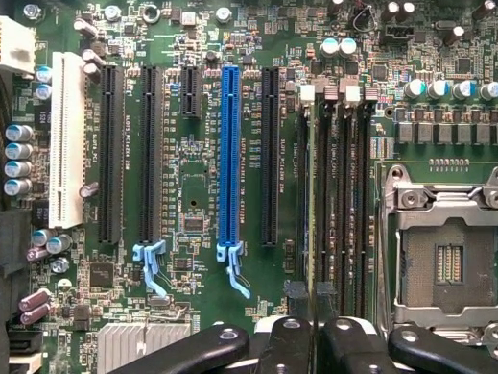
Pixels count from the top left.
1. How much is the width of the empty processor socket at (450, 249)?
4.7 cm
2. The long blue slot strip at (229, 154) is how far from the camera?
19.2 cm
